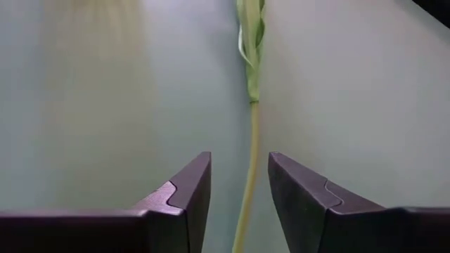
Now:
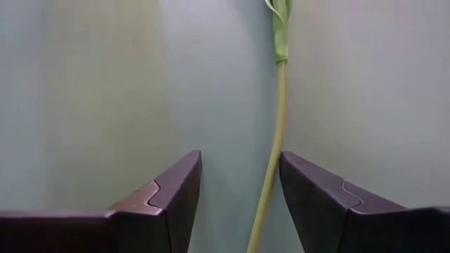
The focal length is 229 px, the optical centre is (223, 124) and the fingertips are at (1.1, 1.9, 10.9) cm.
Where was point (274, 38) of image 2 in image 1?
[247, 82]
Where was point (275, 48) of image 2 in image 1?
[248, 91]
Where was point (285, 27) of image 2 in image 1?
[255, 74]
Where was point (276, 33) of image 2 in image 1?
[249, 79]
